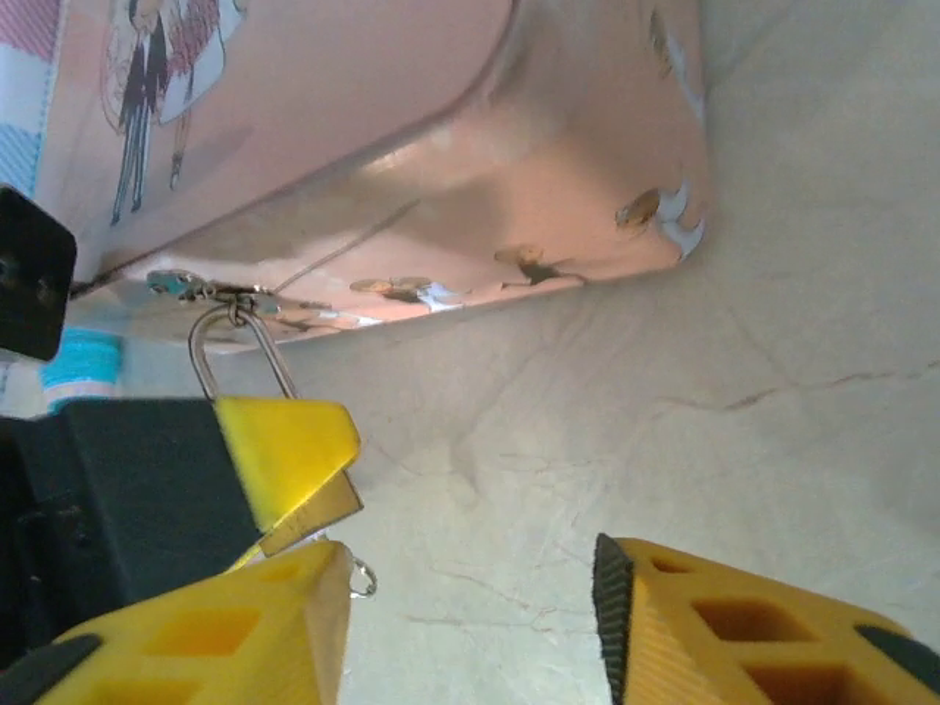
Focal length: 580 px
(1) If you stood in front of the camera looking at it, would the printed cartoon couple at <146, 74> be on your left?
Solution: no
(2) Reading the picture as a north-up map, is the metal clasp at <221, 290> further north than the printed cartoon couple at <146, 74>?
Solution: no
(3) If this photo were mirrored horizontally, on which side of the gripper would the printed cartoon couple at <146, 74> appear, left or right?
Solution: right
